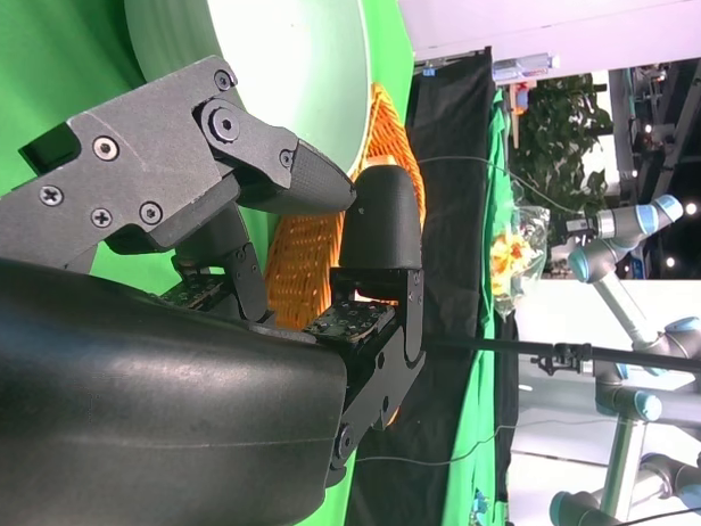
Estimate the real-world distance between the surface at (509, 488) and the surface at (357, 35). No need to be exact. 180 cm
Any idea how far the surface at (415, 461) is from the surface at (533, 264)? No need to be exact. 53 cm
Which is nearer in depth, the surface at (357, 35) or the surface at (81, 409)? The surface at (81, 409)
